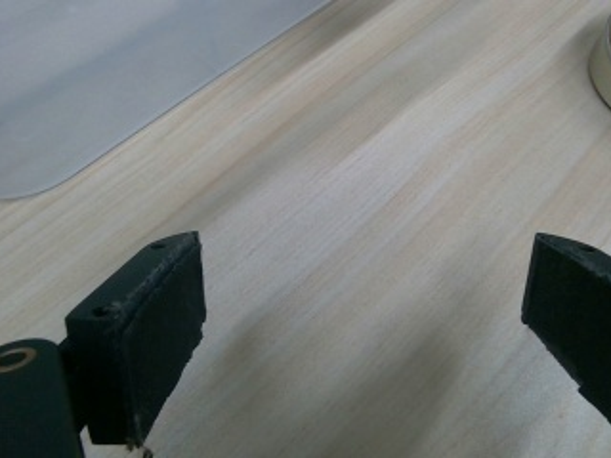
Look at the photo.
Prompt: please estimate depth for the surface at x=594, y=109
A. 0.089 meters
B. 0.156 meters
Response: B

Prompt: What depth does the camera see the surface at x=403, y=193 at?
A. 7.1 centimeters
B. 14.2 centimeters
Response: B

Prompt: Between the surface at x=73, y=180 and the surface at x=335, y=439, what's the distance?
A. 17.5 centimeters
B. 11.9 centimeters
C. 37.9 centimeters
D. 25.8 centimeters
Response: B

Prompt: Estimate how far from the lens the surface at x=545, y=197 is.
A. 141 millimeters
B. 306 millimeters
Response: A

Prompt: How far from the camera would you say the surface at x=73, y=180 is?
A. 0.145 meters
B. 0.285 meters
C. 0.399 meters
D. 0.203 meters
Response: A

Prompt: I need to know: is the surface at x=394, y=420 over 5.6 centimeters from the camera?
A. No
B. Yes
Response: B

